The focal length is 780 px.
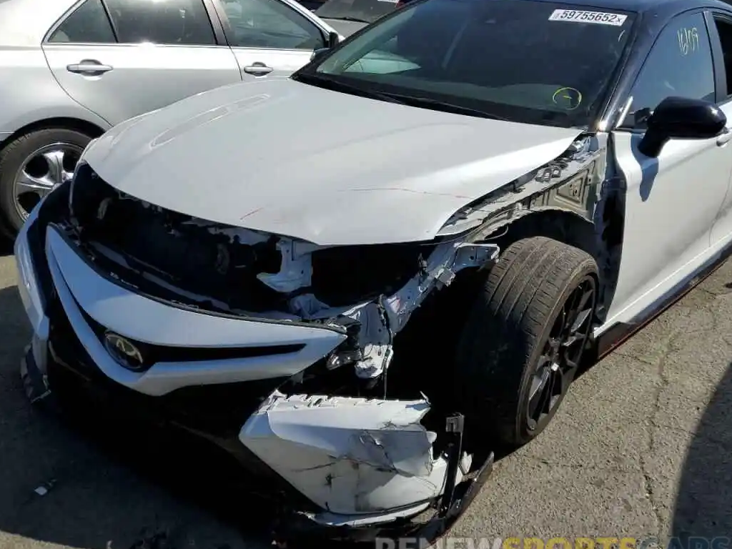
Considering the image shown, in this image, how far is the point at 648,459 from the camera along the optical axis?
112 inches

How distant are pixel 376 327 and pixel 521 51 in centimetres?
170

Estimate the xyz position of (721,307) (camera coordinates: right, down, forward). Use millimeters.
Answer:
(1884, 176, 4109)

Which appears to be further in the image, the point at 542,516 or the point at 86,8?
the point at 86,8

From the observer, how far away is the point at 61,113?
4.14 m

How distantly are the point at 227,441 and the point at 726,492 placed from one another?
1.72 m

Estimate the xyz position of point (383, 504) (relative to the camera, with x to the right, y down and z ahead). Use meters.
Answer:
(0.05, 0.64, 2.20)

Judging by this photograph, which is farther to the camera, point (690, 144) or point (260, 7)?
point (260, 7)

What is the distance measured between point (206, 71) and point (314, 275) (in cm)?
290

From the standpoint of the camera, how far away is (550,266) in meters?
2.54

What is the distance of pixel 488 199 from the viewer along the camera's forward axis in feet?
7.96

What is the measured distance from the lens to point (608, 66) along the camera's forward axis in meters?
3.07

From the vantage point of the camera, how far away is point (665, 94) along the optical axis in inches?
127

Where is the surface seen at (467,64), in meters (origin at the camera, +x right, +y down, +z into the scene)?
(0.43, -0.90, 3.31)

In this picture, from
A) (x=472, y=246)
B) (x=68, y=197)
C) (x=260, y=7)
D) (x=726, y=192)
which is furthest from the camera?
(x=260, y=7)

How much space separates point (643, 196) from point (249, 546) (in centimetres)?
188

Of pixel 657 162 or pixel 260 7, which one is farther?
pixel 260 7

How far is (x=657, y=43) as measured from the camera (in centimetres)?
320

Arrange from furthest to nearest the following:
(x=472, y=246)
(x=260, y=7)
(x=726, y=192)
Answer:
(x=260, y=7) > (x=726, y=192) > (x=472, y=246)

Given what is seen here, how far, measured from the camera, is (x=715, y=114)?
9.12ft

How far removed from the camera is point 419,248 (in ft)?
7.38

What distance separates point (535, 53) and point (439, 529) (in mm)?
1984

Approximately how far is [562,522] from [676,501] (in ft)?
1.44
